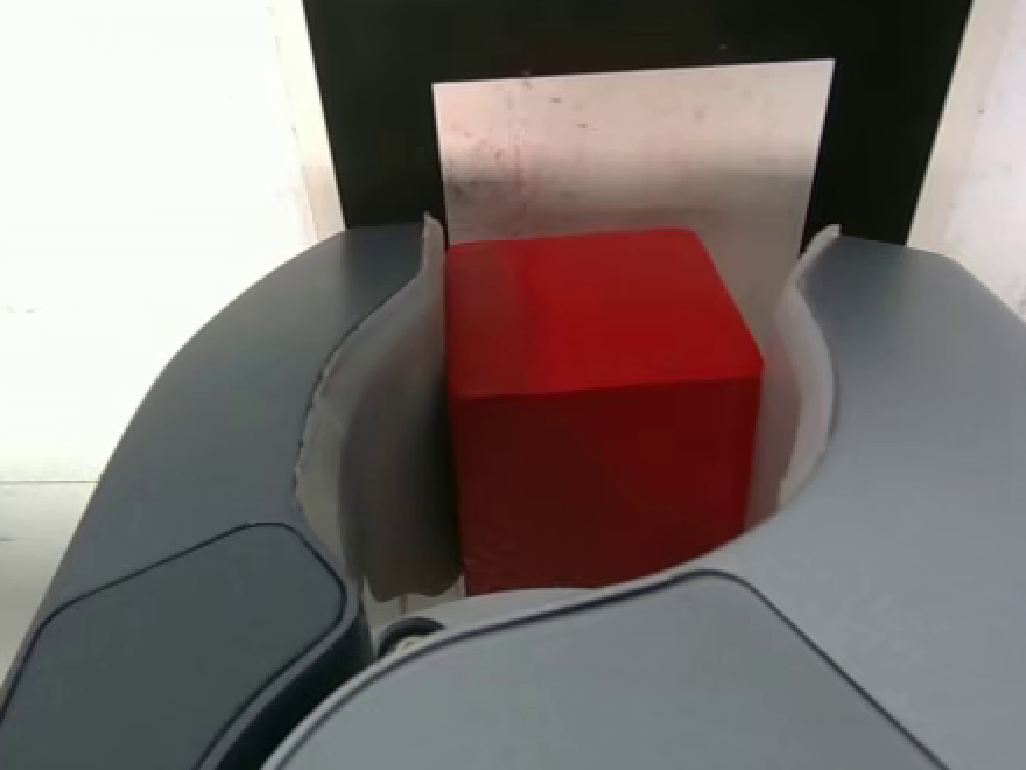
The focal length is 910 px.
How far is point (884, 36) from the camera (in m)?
0.134
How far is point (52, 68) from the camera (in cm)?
14.5
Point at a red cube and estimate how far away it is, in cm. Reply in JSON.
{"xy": [605, 367], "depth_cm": 11.4}
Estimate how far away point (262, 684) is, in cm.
6.4
